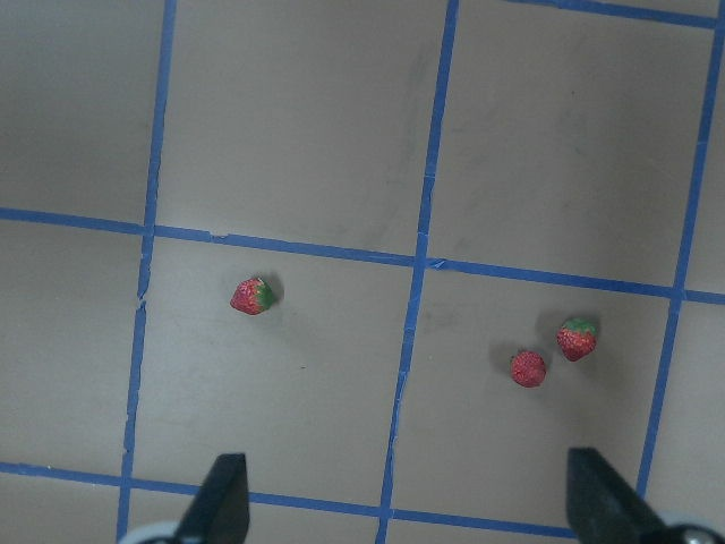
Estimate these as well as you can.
Would you say point (564, 424) lies more than 0.76 meters from where the camera is? Write 1 for yes and 0 for no. -> 0
What's the z-distance of point (78, 424) from the camera? A rough figure will do. -> 0.48 meters
How far is point (58, 303) from me, looking through this camera? A rough figure will do. -> 0.47 meters
In the actual world, point (637, 289) is how far from point (235, 288)? A rough figure will do. -> 0.36 meters
